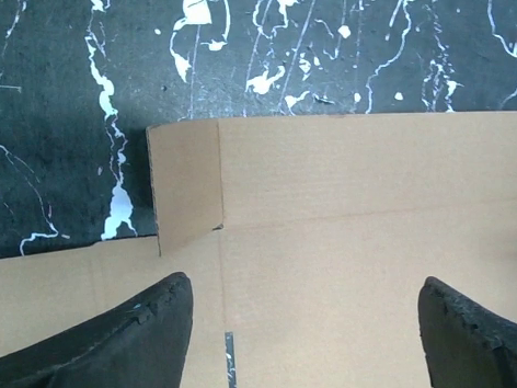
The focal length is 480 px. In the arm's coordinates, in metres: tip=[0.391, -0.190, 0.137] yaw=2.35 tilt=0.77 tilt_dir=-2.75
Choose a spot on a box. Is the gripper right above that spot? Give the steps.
Box: at (353, 204)
Spot straight below the gripper: (231, 225)
Error right in the image ≈ 0.072 m
Error up in the image ≈ 0.009 m
Image right, in the arm's axes = (cos(yaw), sin(yaw)) = (cos(2.35), sin(2.35)) = (-0.703, 0.711)
Image up, in the arm's axes = (-sin(yaw), cos(yaw)) = (-0.711, -0.703)
Move = error right * image right + error up * image up = 0.072 * (-0.703, 0.711) + 0.009 * (-0.711, -0.703) = (-0.057, 0.045) m
Target = tip + move = (0.391, -0.190) + (-0.057, 0.045) = (0.334, -0.145) m
Distance to move = sqrt((-0.057)^2 + 0.045^2) = 0.073 m
Lined up (within 0.02 m)? 0.073 >= 0.02, so no
